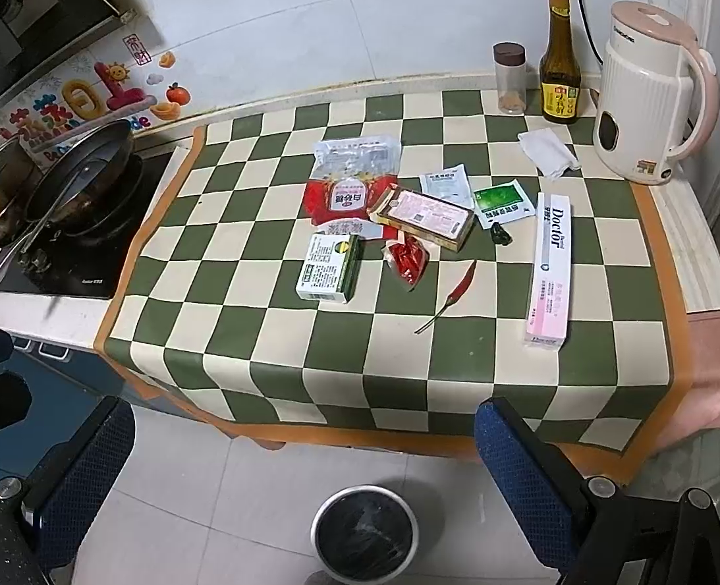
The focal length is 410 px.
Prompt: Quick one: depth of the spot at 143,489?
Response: 124.7 cm

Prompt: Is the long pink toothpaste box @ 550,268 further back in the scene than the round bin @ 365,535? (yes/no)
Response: no

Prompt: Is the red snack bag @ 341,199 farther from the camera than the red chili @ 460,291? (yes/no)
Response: yes

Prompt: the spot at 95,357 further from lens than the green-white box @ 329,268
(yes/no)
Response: yes

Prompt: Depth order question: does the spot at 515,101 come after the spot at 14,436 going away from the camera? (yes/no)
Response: no

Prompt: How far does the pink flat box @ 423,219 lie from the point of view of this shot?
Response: 56.9 cm

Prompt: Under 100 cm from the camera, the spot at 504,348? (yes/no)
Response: yes

